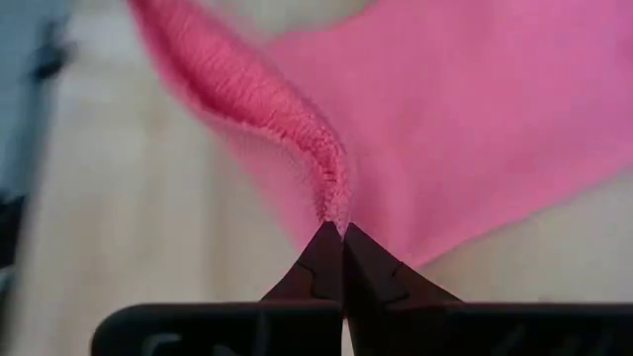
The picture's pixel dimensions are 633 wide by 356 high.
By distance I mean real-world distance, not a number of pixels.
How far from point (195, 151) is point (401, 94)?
0.483 ft

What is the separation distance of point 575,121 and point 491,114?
3.6 centimetres

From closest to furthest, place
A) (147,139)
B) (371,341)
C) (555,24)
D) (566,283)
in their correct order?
(371,341), (566,283), (555,24), (147,139)

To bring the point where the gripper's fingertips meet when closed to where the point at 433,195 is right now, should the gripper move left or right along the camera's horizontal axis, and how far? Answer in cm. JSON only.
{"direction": "right", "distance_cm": 5.1}

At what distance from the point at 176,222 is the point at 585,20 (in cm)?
26.6

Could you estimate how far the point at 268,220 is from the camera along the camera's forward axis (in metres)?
0.20

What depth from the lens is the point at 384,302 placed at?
2.37 inches

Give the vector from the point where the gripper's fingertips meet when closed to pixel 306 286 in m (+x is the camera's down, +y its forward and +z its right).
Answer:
(0.003, -0.045, -0.012)

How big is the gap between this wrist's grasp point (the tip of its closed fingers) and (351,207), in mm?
69

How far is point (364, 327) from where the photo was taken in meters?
0.07

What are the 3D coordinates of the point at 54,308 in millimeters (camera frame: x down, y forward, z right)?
(99, 244, -200)

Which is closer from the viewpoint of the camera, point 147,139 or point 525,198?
point 525,198

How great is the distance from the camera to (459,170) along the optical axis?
0.17 metres

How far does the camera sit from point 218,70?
216 mm

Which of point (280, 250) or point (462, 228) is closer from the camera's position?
point (462, 228)

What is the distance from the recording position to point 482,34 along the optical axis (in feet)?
0.58

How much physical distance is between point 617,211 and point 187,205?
236 mm

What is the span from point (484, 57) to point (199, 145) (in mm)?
191

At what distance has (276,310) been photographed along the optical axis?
0.04 m

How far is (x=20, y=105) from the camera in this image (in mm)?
330

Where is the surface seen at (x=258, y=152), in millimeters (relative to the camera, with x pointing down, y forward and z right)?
(-17, 209, -36)

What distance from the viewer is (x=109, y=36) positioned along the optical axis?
0.31m

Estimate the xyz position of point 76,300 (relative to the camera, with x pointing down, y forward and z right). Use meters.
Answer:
(0.091, 0.239, -0.179)

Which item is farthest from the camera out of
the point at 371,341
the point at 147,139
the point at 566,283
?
the point at 147,139

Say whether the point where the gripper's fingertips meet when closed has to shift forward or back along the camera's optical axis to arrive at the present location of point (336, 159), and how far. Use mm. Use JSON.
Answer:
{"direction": "forward", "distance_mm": 74}

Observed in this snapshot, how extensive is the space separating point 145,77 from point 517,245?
0.967 feet

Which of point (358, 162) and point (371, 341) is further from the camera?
point (358, 162)
